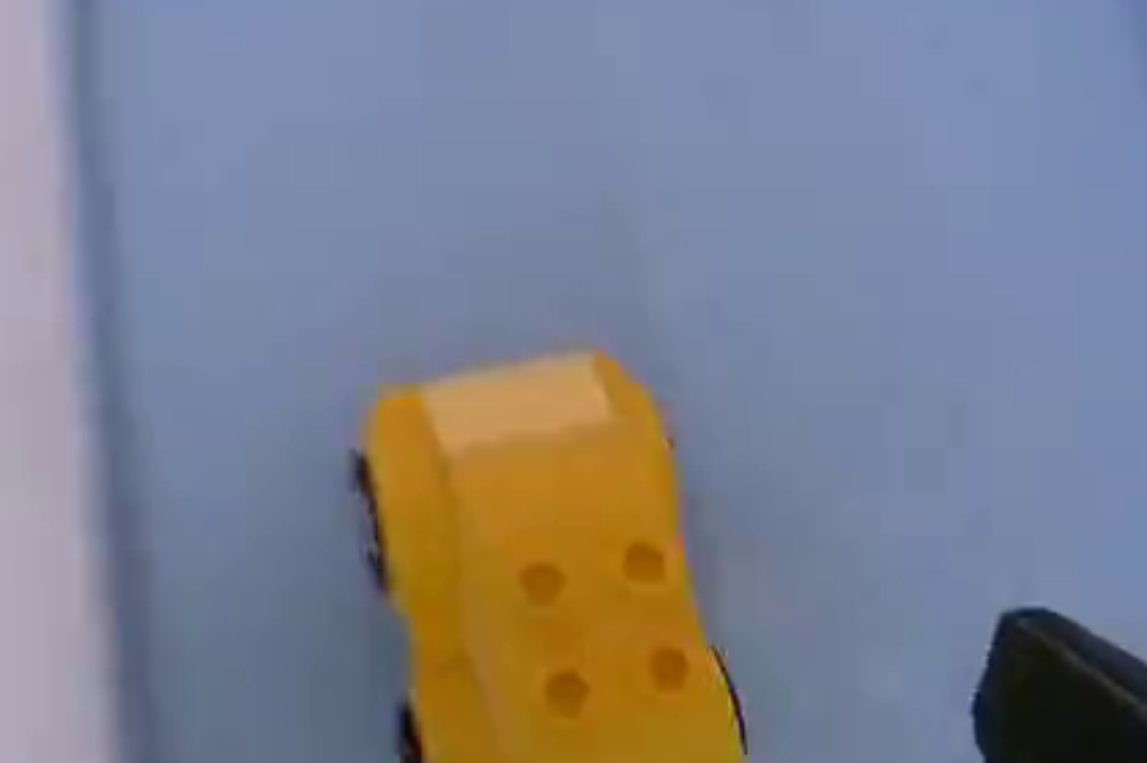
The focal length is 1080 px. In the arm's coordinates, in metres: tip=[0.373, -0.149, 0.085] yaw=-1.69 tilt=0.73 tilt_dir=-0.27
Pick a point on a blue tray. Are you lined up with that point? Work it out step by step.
Blue tray: pixel (354, 165)
Where the gripper would land if lowered vertically: (398, 628)
Offset right in the picture ≈ -0.011 m
Offset up in the picture ≈ 0.097 m
Picture right, in the arm's axes = (cos(yaw), sin(yaw)) = (cos(-1.69), sin(-1.69)) = (-0.119, -0.993)
Picture up, in the arm's axes = (-sin(yaw), cos(yaw)) = (0.993, -0.119)
Move = offset right × picture right + offset up × picture up = -0.011 × (-0.119, -0.993) + 0.097 × (0.993, -0.119) = (0.098, -0.001) m
Goal = tip + move = (0.373, -0.149) + (0.098, -0.001) = (0.471, -0.150) m
Length of the move = √(0.098² + (-0.001)²) = 0.098 m
Lined up (within 0.02 m)? 0.098 ≥ 0.02, so no
